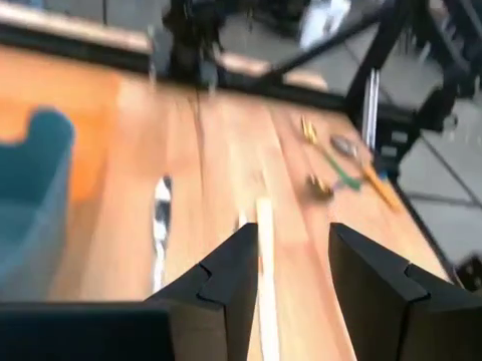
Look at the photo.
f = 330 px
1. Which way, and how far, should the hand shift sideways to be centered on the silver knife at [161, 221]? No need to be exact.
The side-to-side move that centers the gripper on the silver knife at [161, 221] is 5 in left.
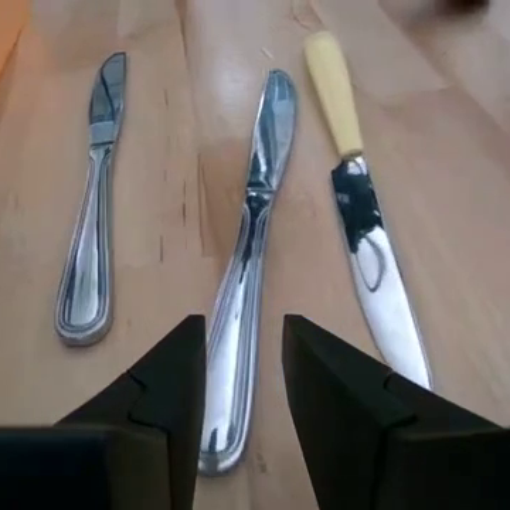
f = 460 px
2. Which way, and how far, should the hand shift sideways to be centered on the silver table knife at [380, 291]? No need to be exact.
The side-to-side move that centers the gripper on the silver table knife at [380, 291] is 2 in right.
